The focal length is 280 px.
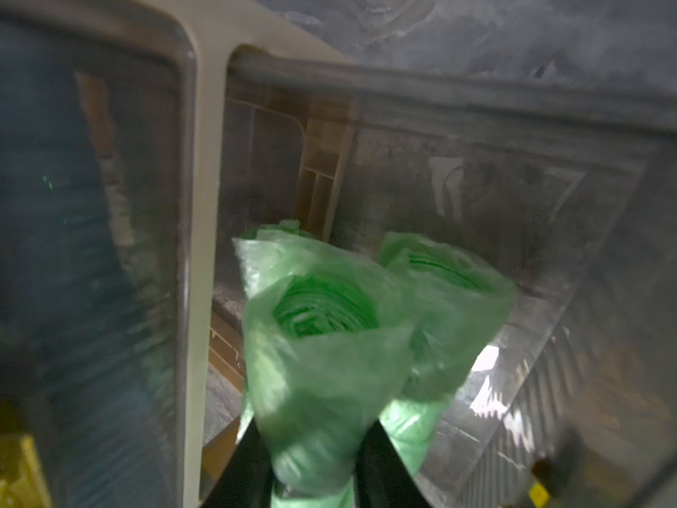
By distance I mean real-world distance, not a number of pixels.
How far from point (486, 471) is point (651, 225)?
0.12 meters

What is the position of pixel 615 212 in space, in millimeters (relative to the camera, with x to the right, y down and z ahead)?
(89, -12, 99)

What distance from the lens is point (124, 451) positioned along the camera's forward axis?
0.08 m

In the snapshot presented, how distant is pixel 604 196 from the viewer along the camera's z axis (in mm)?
99

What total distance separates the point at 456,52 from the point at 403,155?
0.04 metres

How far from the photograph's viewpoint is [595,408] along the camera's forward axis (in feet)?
0.38

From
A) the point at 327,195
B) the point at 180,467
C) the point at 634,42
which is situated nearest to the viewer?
the point at 634,42

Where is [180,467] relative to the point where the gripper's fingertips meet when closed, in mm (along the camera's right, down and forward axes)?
(-56, 30, 14)

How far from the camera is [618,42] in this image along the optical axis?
8.9 centimetres

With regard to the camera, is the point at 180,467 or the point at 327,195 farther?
the point at 327,195

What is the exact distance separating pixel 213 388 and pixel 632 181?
303 millimetres

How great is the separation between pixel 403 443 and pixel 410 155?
104mm

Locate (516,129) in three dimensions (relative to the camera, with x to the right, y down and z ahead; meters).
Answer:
(0.063, -0.041, 0.106)

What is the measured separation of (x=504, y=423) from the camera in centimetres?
13.3

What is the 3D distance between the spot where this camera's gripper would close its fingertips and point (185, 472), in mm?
68

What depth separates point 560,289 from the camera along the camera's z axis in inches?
4.37

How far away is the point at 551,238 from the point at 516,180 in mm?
23

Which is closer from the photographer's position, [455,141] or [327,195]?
[455,141]

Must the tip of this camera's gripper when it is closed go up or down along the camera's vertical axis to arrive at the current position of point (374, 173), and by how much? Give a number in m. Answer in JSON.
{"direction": "up", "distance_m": 0.084}

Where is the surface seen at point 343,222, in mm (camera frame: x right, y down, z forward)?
(2, -16, 149)

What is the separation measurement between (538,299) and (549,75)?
0.07 meters

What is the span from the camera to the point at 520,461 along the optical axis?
0.13 m

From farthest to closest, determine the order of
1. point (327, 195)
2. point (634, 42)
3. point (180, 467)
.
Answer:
1. point (327, 195)
2. point (180, 467)
3. point (634, 42)

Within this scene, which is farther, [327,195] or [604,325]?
[327,195]

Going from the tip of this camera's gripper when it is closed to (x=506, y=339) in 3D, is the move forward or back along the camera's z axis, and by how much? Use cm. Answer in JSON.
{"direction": "forward", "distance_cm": 2.8}

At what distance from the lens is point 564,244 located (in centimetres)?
10.7

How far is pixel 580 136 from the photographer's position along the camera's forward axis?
0.323 feet
